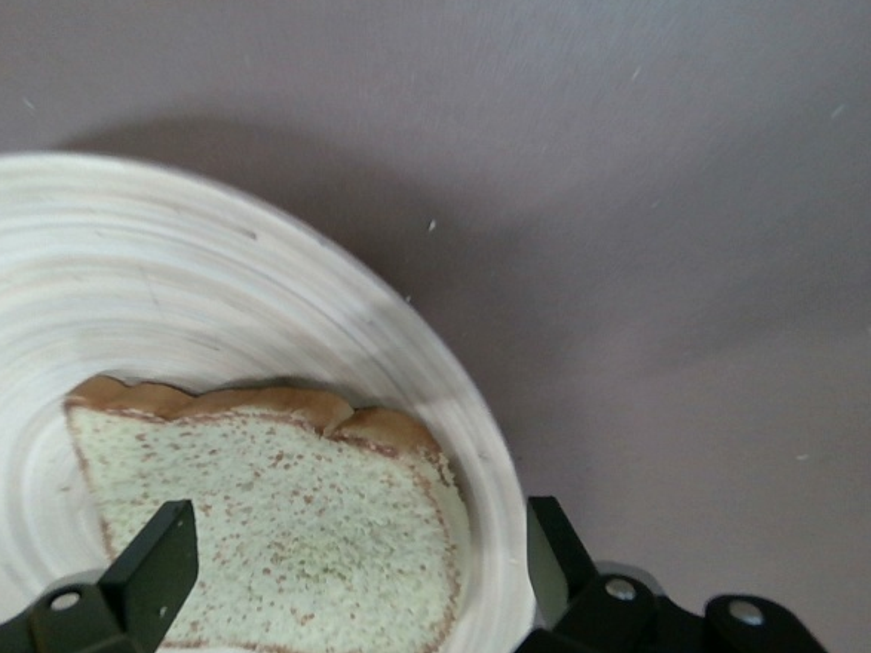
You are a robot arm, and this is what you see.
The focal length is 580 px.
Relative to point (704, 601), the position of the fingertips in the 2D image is higher.
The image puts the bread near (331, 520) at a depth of 0.197m.
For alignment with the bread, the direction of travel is left.
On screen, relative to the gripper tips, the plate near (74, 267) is higher.
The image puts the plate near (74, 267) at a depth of 0.189m.
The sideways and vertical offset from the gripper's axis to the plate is 0.096m to the left and 0.067m up.
